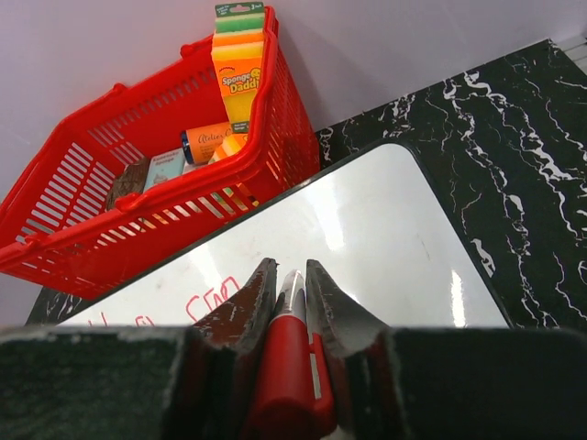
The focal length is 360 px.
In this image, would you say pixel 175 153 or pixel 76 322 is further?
pixel 175 153

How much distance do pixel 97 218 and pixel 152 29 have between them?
32.7cm

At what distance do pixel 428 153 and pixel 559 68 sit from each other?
21.8cm

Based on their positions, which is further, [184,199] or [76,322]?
[76,322]

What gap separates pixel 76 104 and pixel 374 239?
23.78 inches

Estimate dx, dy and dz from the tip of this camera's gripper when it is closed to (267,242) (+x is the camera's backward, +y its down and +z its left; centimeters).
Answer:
(-17.1, -0.3, 2.5)

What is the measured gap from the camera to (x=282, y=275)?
316 mm

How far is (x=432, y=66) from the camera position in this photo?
23.09 inches

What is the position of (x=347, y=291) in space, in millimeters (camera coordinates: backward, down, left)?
(-300, 56, -42)

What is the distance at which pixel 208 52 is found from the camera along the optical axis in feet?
1.735

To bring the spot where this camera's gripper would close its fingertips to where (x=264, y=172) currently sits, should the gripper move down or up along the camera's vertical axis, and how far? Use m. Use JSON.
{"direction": "up", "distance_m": 0.066}

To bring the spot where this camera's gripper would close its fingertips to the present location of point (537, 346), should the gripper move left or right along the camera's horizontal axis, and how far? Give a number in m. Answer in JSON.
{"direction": "right", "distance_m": 0.024}

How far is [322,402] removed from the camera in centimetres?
6.7

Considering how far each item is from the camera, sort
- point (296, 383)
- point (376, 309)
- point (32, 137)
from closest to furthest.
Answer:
point (296, 383), point (376, 309), point (32, 137)

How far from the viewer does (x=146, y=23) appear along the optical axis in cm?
52.3

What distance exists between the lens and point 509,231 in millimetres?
408

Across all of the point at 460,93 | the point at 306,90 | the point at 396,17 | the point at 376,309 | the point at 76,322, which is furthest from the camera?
the point at 306,90

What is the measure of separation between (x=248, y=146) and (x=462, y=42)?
1.474ft

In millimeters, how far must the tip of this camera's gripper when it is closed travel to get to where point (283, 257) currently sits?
167

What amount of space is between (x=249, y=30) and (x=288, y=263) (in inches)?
13.27

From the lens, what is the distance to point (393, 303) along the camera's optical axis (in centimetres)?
29.0

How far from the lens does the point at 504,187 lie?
44.2 centimetres

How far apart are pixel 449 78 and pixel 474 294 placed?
456mm

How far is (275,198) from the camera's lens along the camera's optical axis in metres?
0.322

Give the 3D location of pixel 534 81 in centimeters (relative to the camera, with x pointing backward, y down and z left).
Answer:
(-51.6, -20.8, -34.4)

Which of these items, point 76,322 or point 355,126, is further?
point 355,126

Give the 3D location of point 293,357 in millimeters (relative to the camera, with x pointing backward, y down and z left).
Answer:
(-79, 29, 1)
